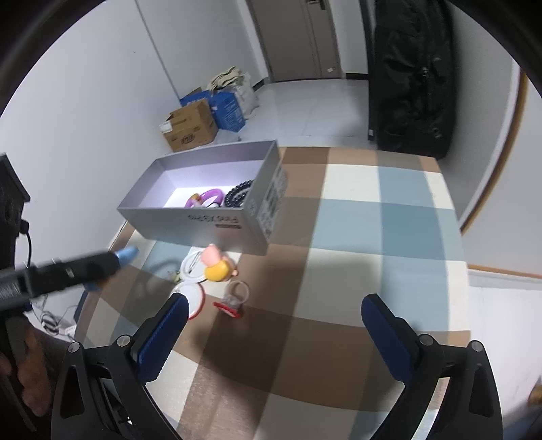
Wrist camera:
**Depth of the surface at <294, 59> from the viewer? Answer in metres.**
1.700 m

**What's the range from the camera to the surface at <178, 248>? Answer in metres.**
0.221 m

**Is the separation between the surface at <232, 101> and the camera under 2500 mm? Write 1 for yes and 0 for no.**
1

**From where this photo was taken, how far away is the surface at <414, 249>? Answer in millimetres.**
155 mm

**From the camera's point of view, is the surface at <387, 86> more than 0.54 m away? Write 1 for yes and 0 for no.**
0

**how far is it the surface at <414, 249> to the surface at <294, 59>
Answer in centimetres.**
249.5 cm

